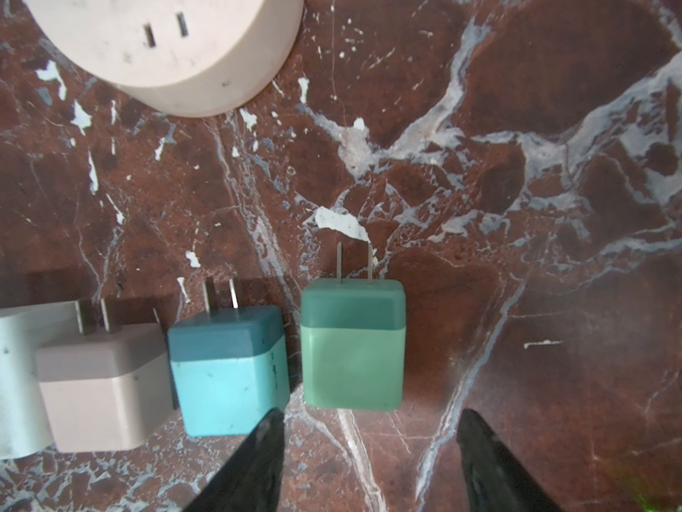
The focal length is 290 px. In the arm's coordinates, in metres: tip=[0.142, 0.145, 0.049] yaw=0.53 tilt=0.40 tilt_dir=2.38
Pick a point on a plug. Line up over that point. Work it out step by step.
Plug: at (354, 312)
Going straight down, the gripper lands at: (371, 388)
Error right in the picture ≈ -0.006 m
Error up in the picture ≈ 0.029 m
Picture right, in the arm's axes = (cos(yaw), sin(yaw)) = (cos(0.53), sin(0.53)) = (0.863, 0.506)
Picture up, in the arm's axes = (-sin(yaw), cos(yaw)) = (-0.506, 0.863)
Move = error right × picture right + error up × picture up = -0.006 × (0.863, 0.506) + 0.029 × (-0.506, 0.863) = (-0.020, 0.022) m
Goal = tip + move = (0.142, 0.145) + (-0.020, 0.022) = (0.122, 0.167) m
Distance to move = √((-0.020)² + 0.022²) = 0.030 m
Already lined up (within 0.02 m)? 0.030 ≥ 0.02, so no
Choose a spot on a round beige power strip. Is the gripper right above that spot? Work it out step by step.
Round beige power strip: at (192, 56)
Going straight down, the gripper lands at: (371, 388)
Error right in the picture ≈ -0.064 m
Error up in the picture ≈ 0.118 m
Picture right, in the arm's axes = (cos(yaw), sin(yaw)) = (cos(0.53), sin(0.53)) = (0.863, 0.506)
Picture up, in the arm's axes = (-sin(yaw), cos(yaw)) = (-0.506, 0.863)
Move = error right × picture right + error up × picture up = -0.064 × (0.863, 0.506) + 0.118 × (-0.506, 0.863) = (-0.115, 0.069) m
Goal = tip + move = (0.142, 0.145) + (-0.115, 0.069) = (0.027, 0.214) m
Distance to move = √((-0.115)² + 0.069²) = 0.134 m
Lined up (within 0.02 m)? 0.134 ≥ 0.02, so no
